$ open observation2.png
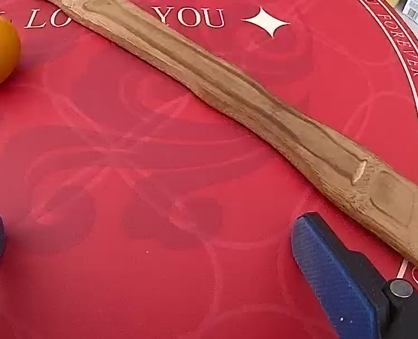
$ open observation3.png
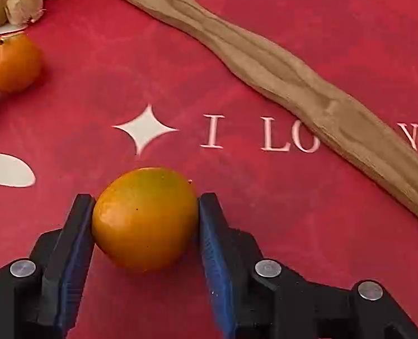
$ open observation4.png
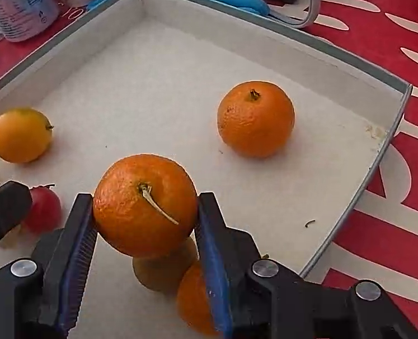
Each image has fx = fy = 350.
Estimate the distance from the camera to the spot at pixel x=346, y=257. about 143 mm
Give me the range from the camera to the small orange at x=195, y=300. about 114 mm
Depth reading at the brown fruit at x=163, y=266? about 127 mm
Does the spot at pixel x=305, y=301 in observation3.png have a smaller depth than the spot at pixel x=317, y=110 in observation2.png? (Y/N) Y
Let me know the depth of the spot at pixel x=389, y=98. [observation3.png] about 164 mm
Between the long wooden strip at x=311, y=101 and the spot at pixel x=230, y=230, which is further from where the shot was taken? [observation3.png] the long wooden strip at x=311, y=101
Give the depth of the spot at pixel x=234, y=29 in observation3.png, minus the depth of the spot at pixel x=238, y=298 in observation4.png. 101 mm
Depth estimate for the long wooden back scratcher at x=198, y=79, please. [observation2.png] about 145 mm
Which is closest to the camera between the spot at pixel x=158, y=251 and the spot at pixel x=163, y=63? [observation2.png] the spot at pixel x=158, y=251
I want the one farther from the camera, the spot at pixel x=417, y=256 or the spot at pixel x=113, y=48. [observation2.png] the spot at pixel x=113, y=48
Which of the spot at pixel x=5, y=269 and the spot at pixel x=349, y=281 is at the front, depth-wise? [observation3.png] the spot at pixel x=5, y=269
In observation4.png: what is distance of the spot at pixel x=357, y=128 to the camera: about 174 mm
